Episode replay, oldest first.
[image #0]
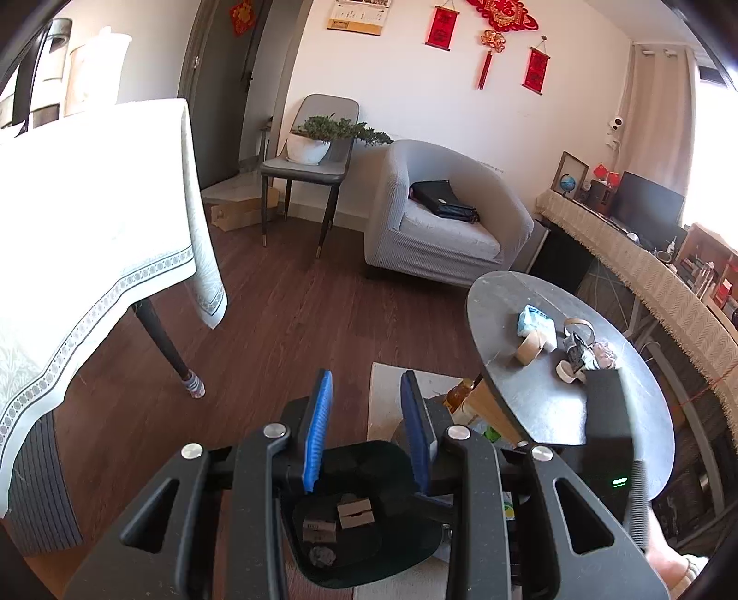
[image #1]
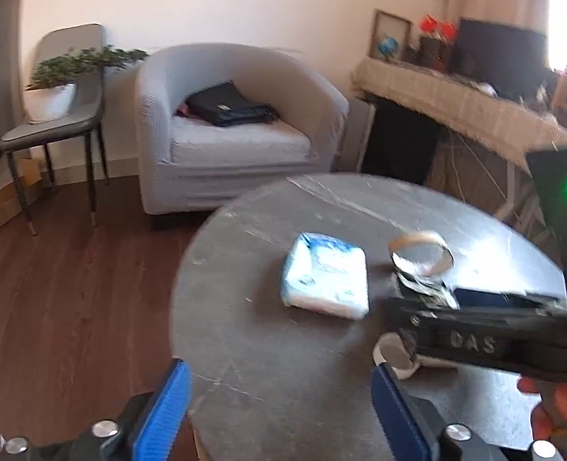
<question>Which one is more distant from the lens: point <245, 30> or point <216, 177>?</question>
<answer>point <245, 30></answer>
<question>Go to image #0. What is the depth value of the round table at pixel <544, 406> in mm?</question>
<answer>approximately 244mm</answer>
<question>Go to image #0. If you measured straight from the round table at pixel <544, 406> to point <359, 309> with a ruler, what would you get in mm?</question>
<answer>approximately 948mm</answer>
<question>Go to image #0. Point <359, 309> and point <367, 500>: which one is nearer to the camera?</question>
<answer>point <367, 500></answer>
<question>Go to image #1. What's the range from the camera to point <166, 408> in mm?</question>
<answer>approximately 80mm</answer>
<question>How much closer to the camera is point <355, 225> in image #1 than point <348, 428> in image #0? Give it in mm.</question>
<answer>401mm</answer>
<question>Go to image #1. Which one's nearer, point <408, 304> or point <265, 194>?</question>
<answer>point <408, 304></answer>
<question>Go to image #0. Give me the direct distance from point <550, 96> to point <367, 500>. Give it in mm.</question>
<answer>approximately 2159mm</answer>
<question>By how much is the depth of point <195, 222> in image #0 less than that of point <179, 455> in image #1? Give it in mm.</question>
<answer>124mm</answer>
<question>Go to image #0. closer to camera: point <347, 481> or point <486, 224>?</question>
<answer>point <347, 481></answer>
